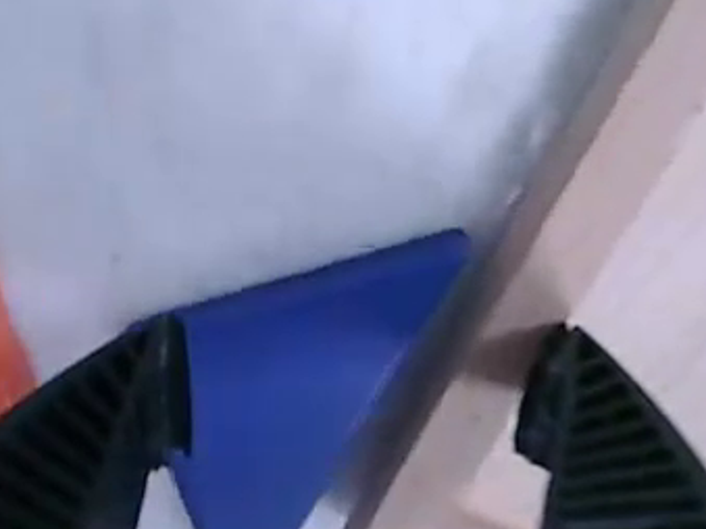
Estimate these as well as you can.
depth from camera for the spot at <328, 180>
Give it in meters. Answer in a sentence.
=> Seen from the camera, the spot at <328, 180> lies at a depth of 0.123 m.
Depth estimate for the dark blue triangle at <284, 375>, please. Give it in meters. Answer in a sentence.
=> The depth at the dark blue triangle at <284, 375> is 0.128 m.
How far away does the spot at <548, 57> sit from the point where this was shot? Give it in meters. Answer in a sentence.
=> Seen from the camera, the spot at <548, 57> lies at a depth of 0.119 m.
depth of the spot at <519, 67>
Give it in meters. Answer in a sentence.
=> The range from the camera to the spot at <519, 67> is 0.119 m.
The spot at <419, 169> and the spot at <38, 488>: which is further from the camera? Answer in a sentence.
=> Depth comparison of the spot at <419, 169> and the spot at <38, 488>: the farther is the spot at <419, 169>.
